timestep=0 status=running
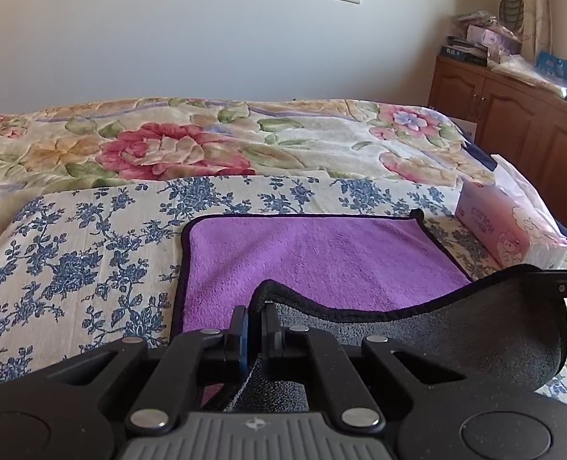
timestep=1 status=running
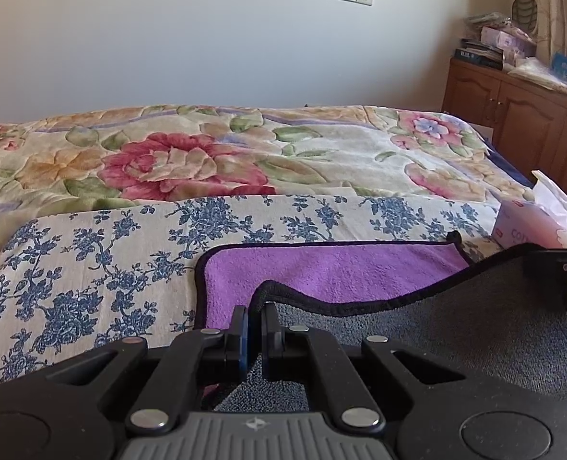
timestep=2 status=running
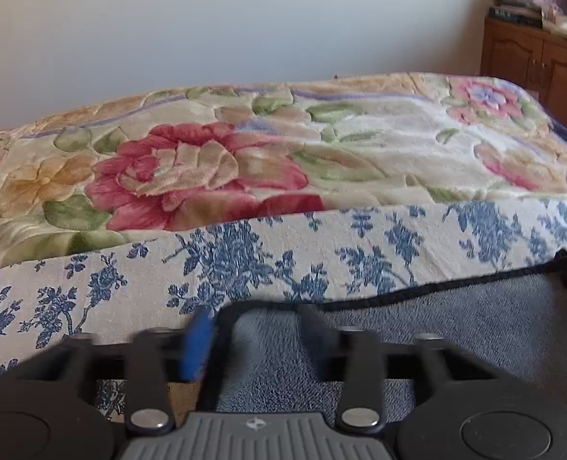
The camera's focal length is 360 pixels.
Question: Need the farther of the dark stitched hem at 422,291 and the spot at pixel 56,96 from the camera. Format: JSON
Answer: {"value": "spot at pixel 56,96"}

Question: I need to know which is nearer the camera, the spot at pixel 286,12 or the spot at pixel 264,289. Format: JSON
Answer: {"value": "spot at pixel 264,289"}

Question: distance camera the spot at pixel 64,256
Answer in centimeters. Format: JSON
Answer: {"value_cm": 25.2}

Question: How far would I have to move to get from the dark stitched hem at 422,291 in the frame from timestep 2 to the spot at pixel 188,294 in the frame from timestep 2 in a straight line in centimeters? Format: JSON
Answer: {"value_cm": 15.2}

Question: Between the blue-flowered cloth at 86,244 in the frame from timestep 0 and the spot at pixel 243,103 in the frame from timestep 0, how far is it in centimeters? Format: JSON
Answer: {"value_cm": 58.2}

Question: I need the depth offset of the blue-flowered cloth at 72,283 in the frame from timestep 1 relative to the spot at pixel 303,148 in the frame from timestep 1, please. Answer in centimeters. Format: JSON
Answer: {"value_cm": -39.7}

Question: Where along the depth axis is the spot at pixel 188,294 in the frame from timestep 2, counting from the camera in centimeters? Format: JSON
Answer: {"value_cm": 22.1}

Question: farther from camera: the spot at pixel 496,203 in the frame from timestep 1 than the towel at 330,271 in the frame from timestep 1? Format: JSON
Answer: {"value": true}

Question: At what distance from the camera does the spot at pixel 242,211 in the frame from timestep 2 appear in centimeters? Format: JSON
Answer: {"value_cm": 32.5}

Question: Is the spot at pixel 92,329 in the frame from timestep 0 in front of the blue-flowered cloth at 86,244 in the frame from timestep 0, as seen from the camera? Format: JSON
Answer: {"value": true}

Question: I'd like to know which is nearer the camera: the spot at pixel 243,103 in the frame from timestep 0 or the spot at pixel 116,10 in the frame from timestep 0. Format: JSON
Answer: {"value": "spot at pixel 243,103 in the frame from timestep 0"}

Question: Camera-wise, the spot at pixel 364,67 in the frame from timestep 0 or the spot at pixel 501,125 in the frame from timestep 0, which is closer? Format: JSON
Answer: {"value": "spot at pixel 501,125 in the frame from timestep 0"}

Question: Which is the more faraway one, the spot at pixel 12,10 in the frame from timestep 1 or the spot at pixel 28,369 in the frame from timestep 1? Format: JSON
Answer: {"value": "spot at pixel 12,10 in the frame from timestep 1"}

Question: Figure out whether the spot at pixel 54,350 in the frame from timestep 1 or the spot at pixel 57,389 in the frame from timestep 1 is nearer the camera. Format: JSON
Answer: {"value": "spot at pixel 57,389 in the frame from timestep 1"}

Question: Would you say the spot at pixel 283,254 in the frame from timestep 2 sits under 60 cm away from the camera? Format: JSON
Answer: {"value": true}

